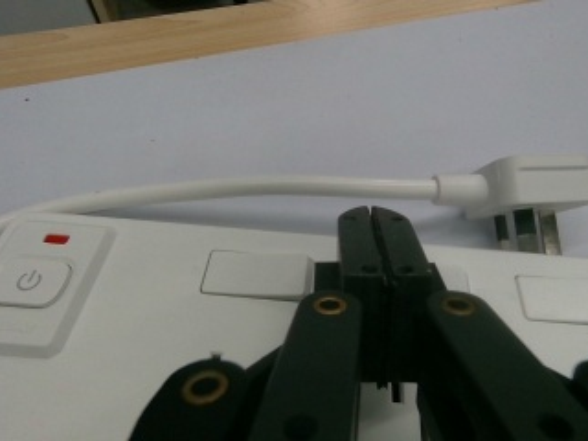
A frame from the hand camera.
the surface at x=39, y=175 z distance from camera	17.0 cm
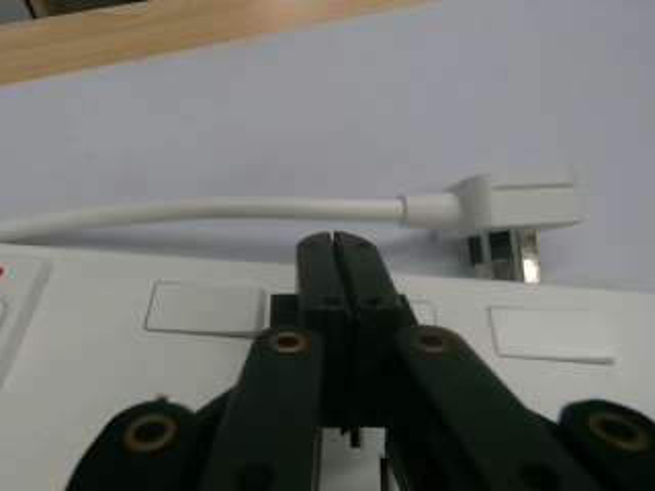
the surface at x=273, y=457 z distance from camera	5.0 cm
